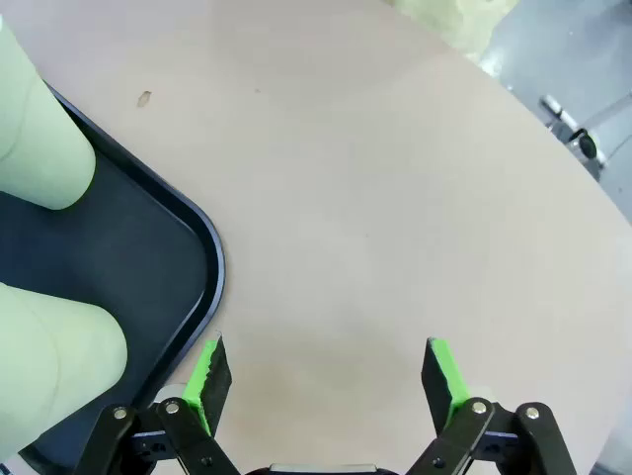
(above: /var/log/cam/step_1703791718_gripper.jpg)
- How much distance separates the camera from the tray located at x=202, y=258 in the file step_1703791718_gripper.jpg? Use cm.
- 24.1 cm
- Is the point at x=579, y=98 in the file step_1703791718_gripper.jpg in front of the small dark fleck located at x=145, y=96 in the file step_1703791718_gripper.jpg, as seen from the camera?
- No
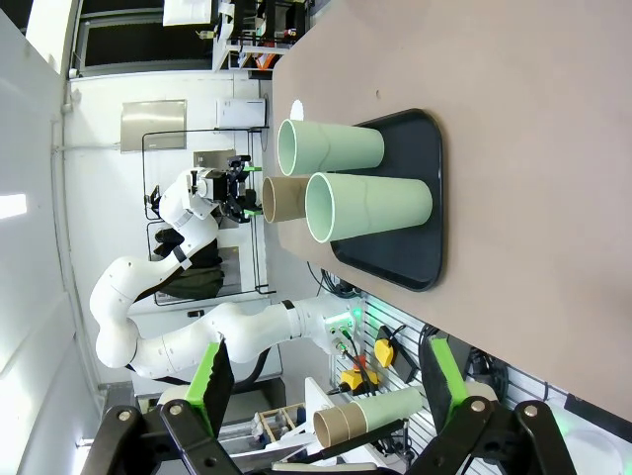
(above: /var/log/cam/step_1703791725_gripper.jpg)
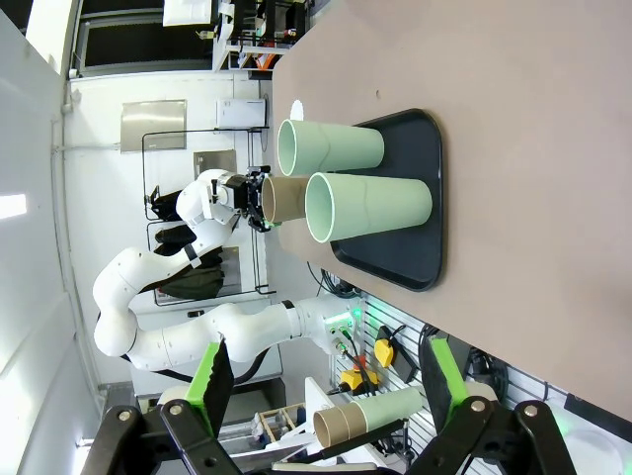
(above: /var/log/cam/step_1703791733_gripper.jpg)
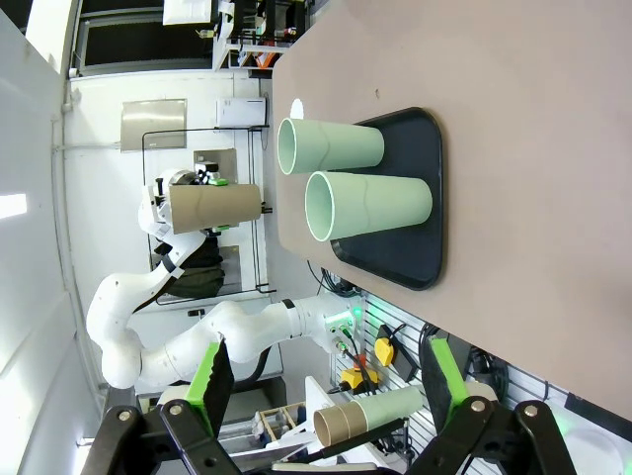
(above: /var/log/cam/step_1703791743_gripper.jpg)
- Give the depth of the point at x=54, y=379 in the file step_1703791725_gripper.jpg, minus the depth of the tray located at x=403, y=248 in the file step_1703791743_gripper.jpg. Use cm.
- 221.6 cm
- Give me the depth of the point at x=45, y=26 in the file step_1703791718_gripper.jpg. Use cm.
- 25.8 cm
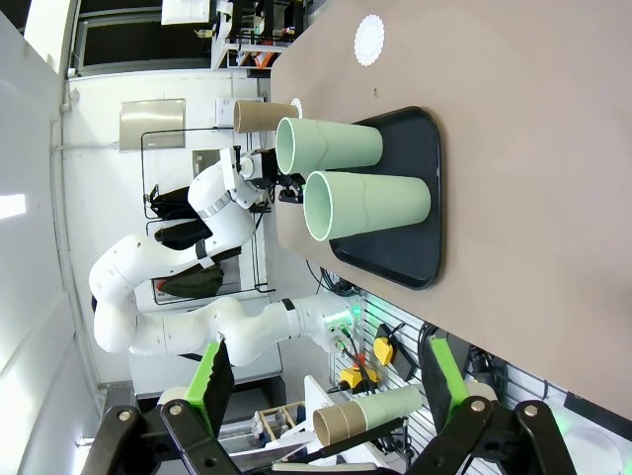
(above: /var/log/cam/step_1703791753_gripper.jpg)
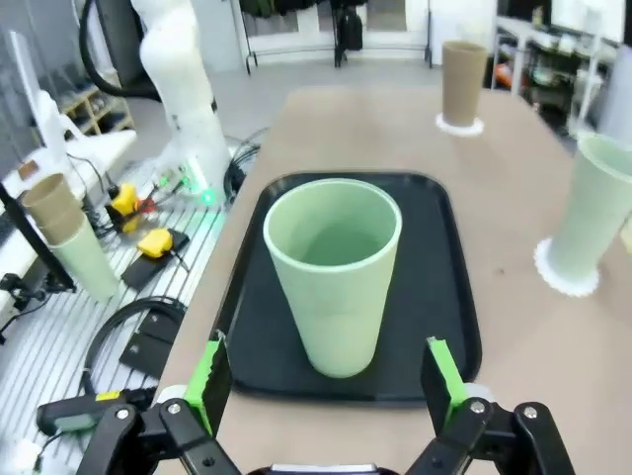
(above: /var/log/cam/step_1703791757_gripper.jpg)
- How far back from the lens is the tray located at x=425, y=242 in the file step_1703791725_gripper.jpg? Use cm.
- 50.1 cm
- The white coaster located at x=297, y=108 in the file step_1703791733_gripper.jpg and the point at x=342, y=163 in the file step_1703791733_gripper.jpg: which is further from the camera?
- The white coaster located at x=297, y=108 in the file step_1703791733_gripper.jpg
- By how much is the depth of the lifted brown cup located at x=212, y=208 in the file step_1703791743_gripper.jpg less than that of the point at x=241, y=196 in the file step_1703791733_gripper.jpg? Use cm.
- 15.5 cm
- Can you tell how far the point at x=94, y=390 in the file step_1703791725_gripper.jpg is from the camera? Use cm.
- 368.9 cm
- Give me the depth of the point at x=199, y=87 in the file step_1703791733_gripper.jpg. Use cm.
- 377.0 cm
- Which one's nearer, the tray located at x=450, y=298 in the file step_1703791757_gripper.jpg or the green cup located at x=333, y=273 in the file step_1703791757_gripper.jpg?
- The green cup
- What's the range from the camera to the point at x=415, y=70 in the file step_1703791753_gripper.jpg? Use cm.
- 46.0 cm
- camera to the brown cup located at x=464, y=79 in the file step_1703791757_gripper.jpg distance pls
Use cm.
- 54.7 cm
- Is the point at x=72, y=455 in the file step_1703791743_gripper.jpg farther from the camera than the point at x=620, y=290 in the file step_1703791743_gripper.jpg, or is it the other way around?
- The point at x=72, y=455 in the file step_1703791743_gripper.jpg
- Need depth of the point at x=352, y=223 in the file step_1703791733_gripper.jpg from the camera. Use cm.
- 42.3 cm
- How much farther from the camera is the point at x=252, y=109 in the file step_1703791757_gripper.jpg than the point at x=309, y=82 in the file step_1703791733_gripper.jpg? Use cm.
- 198.2 cm
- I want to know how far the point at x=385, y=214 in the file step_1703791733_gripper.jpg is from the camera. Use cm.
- 44.3 cm
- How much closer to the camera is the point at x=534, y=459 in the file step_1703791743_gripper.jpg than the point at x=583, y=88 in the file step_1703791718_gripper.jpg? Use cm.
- 121.5 cm
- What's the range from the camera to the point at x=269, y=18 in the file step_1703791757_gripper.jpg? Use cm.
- 314.6 cm
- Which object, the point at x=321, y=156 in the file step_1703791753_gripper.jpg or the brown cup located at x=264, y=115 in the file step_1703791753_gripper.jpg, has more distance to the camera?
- The brown cup located at x=264, y=115 in the file step_1703791753_gripper.jpg
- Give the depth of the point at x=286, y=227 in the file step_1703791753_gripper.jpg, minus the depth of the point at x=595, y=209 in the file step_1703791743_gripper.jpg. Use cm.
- 80.2 cm
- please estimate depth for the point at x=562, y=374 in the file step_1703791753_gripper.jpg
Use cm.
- 29.8 cm
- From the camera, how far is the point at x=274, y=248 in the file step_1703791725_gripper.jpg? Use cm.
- 397.4 cm
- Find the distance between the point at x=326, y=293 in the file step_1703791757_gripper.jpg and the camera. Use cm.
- 20.9 cm
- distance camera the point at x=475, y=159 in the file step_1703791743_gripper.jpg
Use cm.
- 39.5 cm
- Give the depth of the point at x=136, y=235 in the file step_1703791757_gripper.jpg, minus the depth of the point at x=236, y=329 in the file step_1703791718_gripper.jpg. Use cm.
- 47.0 cm
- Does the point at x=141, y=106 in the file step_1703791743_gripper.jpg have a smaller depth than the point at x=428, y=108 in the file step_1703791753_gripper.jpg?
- No
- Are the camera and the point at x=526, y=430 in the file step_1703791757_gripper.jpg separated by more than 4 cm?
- Yes
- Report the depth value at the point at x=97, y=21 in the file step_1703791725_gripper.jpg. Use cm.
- 323.0 cm
